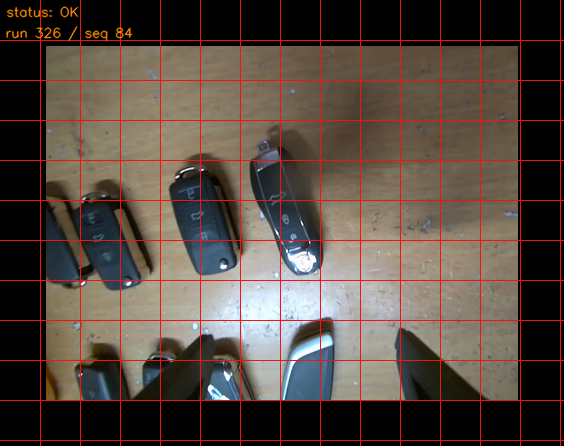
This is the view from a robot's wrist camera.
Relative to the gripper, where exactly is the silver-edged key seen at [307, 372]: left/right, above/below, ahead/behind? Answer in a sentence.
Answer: Reaching the silver-edged key seen at [307, 372] means the fingers travel 0.2 inches right, 2.8 inches down and 1.2 inches forward.
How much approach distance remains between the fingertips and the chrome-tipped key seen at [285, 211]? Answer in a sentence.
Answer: Looking down the gripper's axis, the fingertips are behind the chrome-tipped key seen at [285, 211] by 2.0 inches.
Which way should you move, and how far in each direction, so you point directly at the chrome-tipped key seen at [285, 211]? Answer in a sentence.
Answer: To point right at the chrome-tipped key seen at [285, 211], I need to shift 0.4 inches left and 1.6 inches up.
